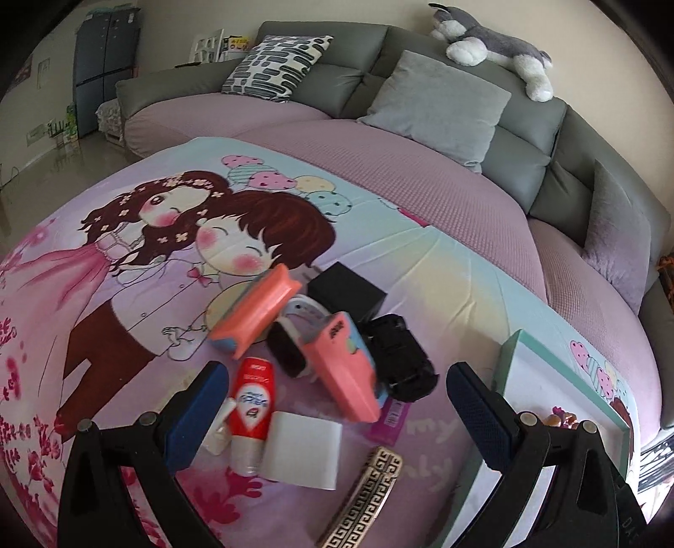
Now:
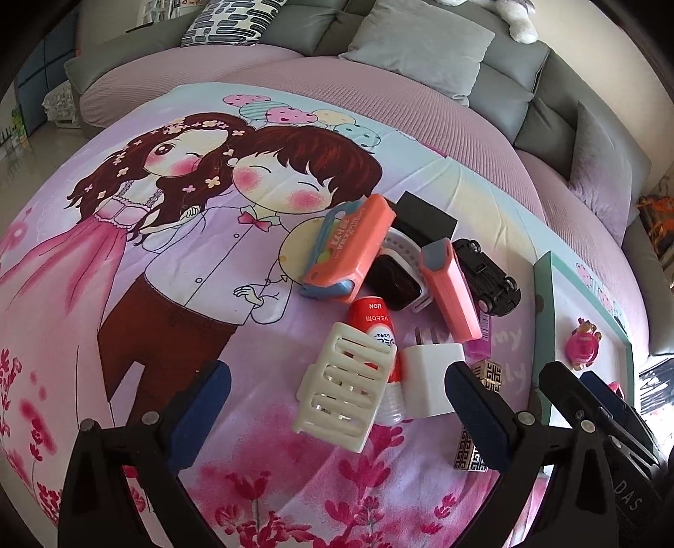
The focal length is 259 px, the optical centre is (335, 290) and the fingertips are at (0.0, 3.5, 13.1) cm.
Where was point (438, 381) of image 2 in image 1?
[294, 452]
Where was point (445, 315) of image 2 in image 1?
[328, 390]
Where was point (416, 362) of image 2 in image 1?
[276, 428]
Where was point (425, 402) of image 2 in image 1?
[271, 466]
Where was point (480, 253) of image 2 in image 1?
[404, 330]
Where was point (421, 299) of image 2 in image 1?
[310, 370]
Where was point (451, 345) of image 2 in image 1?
[326, 422]
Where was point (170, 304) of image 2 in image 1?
[120, 327]
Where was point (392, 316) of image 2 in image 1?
[284, 380]
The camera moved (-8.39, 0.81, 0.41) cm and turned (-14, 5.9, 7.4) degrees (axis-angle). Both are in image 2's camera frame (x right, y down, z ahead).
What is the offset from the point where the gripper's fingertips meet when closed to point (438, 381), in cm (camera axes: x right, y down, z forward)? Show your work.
Same point in image 1: (294, 452)
Lens distortion: too large to triangulate
Estimated depth ≈ 12.9 cm
Right of the camera ≈ 5.7 cm
Down from the camera ≈ 5.0 cm
From the fingertips = (right, down, depth) - fingertips = (5.7, 5.0, 12.9) - (0.0, 3.5, 13.1) = (5.7, 1.5, -0.2) cm
Is that point where the fingertips would close? no
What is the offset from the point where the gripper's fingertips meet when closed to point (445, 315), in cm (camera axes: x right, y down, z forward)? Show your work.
Same point in image 1: (328, 390)
Lens distortion: small
Without the rotation = (328, 390) rotated by (14, -5.9, -7.4) degrees = (311, 325)
Disparity in x = 311 - 445 = -134 px
Pixels from centre = 311 - 335 = -24 px
Depth = (focal length * move right - pixels from centre * move ahead) / disparity = (259 * (-8.39) - (-24) * 0.41) / (-134) = (-2173.01 - (-9.84)) / (-134) = -2163.17 / (-134) = 16.1 cm
Right of the camera ≈ 7.3 cm
Down from the camera ≈ 1.6 cm
From the fingertips = (right, down, depth) - fingertips = (7.3, 1.6, 16.1) - (0.0, 3.5, 13.1) = (7.3, -1.9, 3.0) cm
Is that point where the fingertips would close? no
